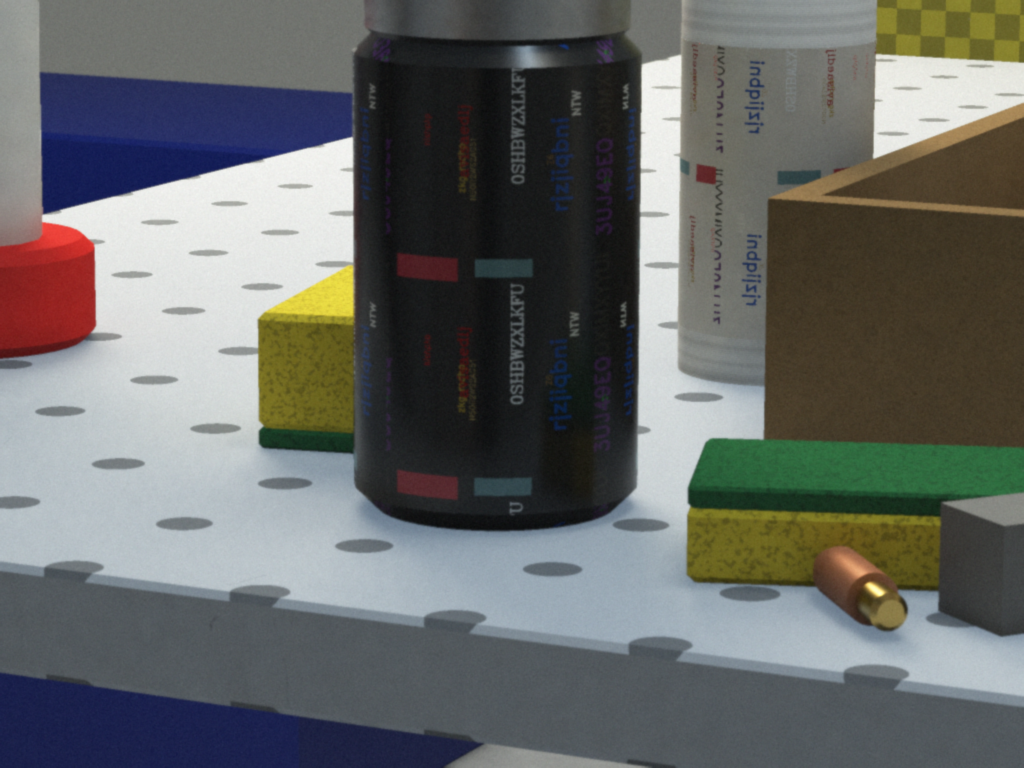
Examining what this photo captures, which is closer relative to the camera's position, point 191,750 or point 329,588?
point 329,588

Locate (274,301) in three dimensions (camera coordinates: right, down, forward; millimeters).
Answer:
(-84, -29, 1393)

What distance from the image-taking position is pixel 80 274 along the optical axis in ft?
4.268

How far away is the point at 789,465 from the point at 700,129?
250 mm

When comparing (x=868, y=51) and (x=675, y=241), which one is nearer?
(x=868, y=51)

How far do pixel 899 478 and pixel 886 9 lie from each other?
1173 mm

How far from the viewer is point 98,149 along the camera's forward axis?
2836 millimetres

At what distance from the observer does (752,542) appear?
992 millimetres

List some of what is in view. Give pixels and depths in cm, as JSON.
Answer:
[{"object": "jar", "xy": [496, 261], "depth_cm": 103.2}]

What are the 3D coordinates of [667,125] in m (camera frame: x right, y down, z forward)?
(0.074, -0.123, 1.861)

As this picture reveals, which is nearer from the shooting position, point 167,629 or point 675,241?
point 167,629

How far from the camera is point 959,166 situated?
1261mm

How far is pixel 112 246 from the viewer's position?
4.951 ft

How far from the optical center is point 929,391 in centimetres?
112.9

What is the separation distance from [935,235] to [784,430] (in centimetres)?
7.6

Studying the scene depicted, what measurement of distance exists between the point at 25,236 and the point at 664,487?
29.4 centimetres

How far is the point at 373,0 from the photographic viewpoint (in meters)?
1.043

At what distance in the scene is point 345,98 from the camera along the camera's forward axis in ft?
10.034
